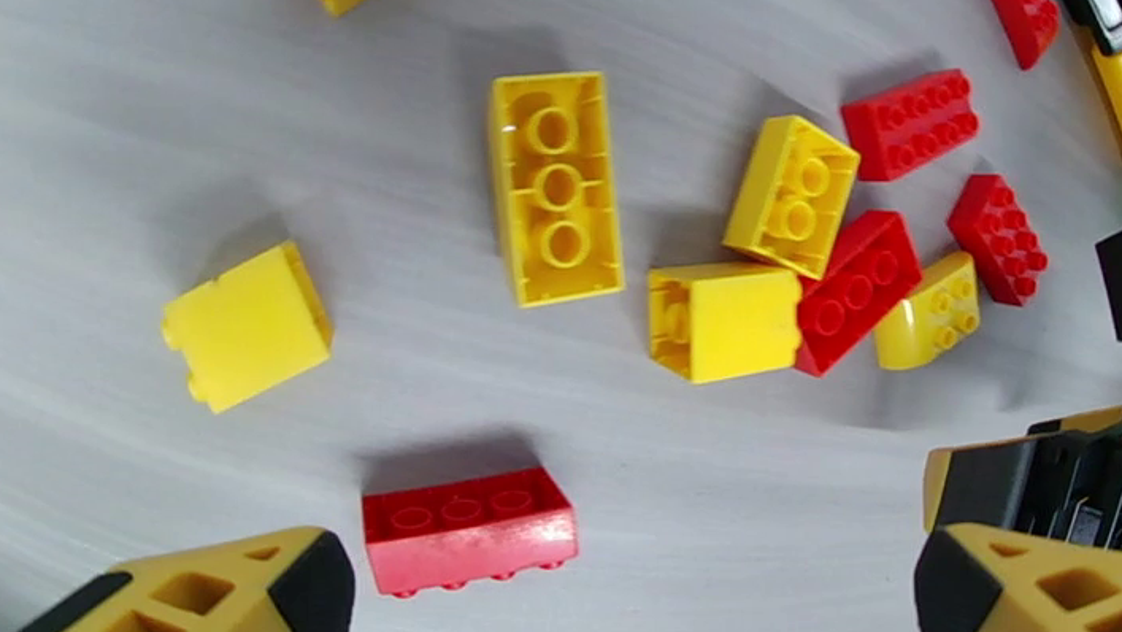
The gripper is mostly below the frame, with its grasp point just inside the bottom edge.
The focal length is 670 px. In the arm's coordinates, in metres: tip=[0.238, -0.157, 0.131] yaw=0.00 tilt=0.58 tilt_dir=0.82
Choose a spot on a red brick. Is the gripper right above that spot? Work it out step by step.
Red brick: at (467, 529)
Where the gripper would land: (455, 393)
Gap right in the picture ≈ -0.005 m
Gap up in the picture ≈ -0.033 m
Picture right, in the arm's axes = (cos(yaw), sin(yaw)) = (cos(0.00), sin(0.00)) = (1.000, 0.000)
Picture up, in the arm's axes = (-sin(yaw), cos(yaw)) = (0.000, 1.000)
Move = gap right × picture right + gap up × picture up = -0.005 × (1.000, 0.000) + (-0.033) × (0.000, 1.000) = (-0.005, -0.033) m
Target = tip + move = (0.238, -0.157) + (-0.005, -0.033) = (0.233, -0.190) m
Distance to move = √((-0.005)² + (-0.033)²) = 0.033 m
Lined up (within 0.02 m)? 0.033 ≥ 0.02, so no
